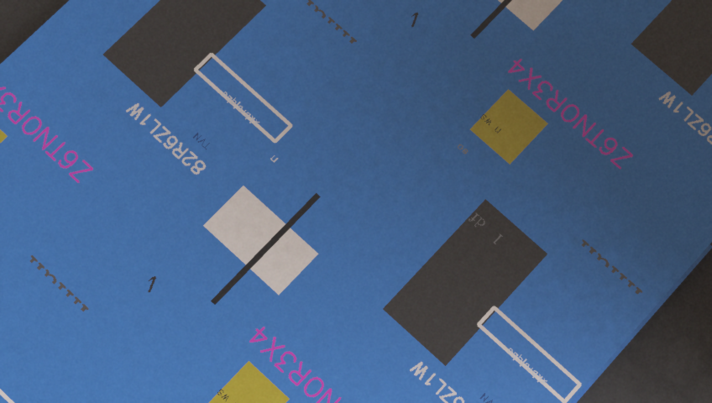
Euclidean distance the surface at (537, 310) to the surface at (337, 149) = 61 millimeters.
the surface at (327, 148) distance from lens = 363 millimeters.
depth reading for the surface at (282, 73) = 368 millimeters.
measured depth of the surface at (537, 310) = 355 millimeters.
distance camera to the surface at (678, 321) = 371 millimeters.
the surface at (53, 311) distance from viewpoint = 349 millimeters.
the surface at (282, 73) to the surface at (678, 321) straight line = 115 millimeters.
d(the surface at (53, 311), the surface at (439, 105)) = 104 millimeters.
